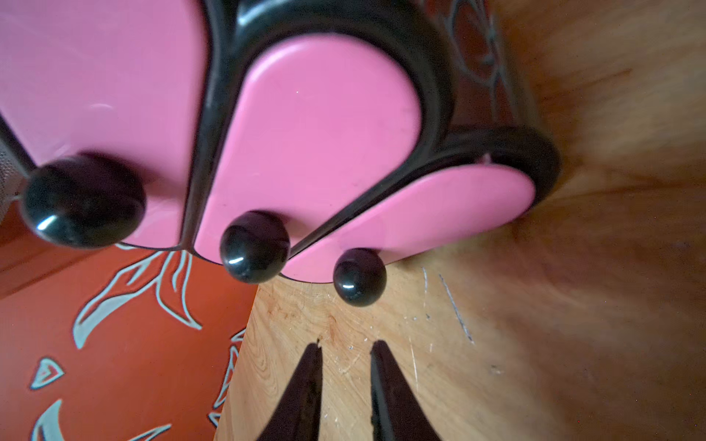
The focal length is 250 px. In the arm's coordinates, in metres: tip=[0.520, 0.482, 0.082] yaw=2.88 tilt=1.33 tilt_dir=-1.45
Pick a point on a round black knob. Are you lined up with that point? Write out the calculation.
Round black knob: pixel (84, 201)
Where the gripper would land, going straight down: (441, 369)
Error right in the picture ≈ -0.003 m
Error up in the picture ≈ 0.030 m
Picture right, in the arm's axes = (cos(yaw), sin(yaw)) = (cos(2.88), sin(2.88)) = (-0.966, 0.259)
Picture up, in the arm's axes = (-sin(yaw), cos(yaw)) = (-0.259, -0.966)
Move = error right × picture right + error up × picture up = -0.003 × (-0.966, 0.259) + 0.030 × (-0.259, -0.966) = (-0.005, -0.030) m
Target = tip + move = (0.520, 0.482) + (-0.005, -0.030) = (0.515, 0.452) m
Length of the move = √((-0.005)² + (-0.030)²) = 0.030 m
Lined up (within 0.02 m)? 0.030 ≥ 0.02, so no
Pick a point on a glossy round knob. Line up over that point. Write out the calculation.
Glossy round knob: pixel (256, 237)
Where the gripper would land, going straight down: (441, 369)
Error right in the picture ≈ -0.001 m
Error up in the picture ≈ 0.035 m
Picture right, in the arm's axes = (cos(yaw), sin(yaw)) = (cos(2.88), sin(2.88)) = (-0.966, 0.259)
Picture up, in the arm's axes = (-sin(yaw), cos(yaw)) = (-0.259, -0.966)
Move = error right × picture right + error up × picture up = -0.001 × (-0.966, 0.259) + 0.035 × (-0.259, -0.966) = (-0.008, -0.034) m
Target = tip + move = (0.520, 0.482) + (-0.008, -0.034) = (0.512, 0.448) m
Length of the move = √((-0.008)² + (-0.034)²) = 0.035 m
Lined up before the move (within 0.02 m)? 0.035 ≥ 0.02, so no
